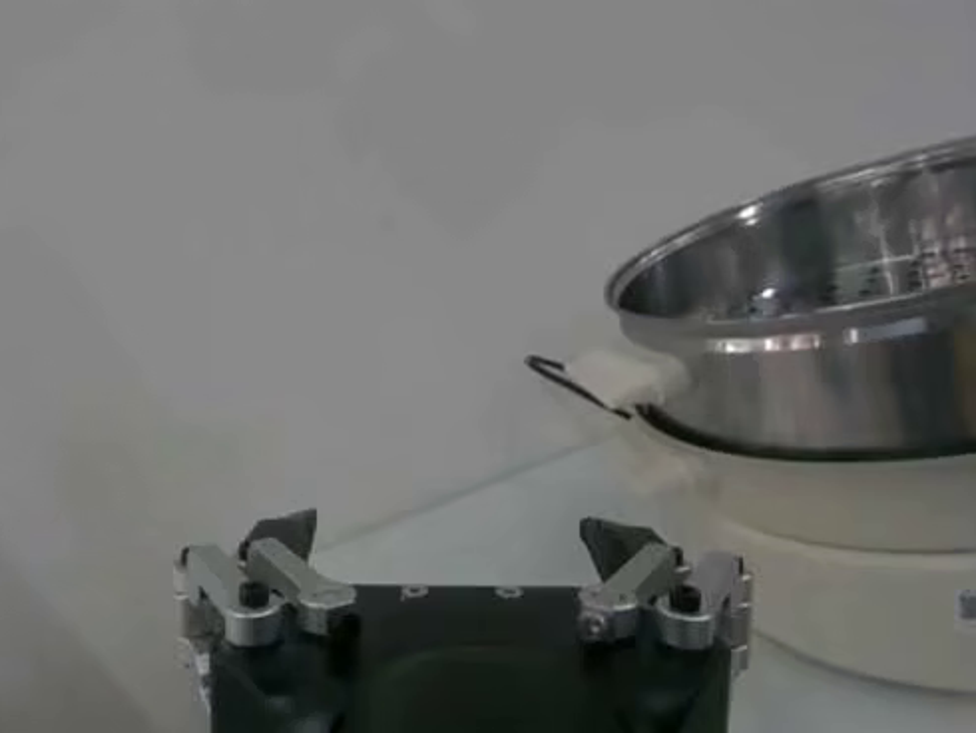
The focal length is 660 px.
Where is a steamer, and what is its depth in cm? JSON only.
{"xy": [851, 319], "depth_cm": 28.5}
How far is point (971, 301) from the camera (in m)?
0.266
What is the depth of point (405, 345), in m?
0.641
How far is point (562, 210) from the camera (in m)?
0.632
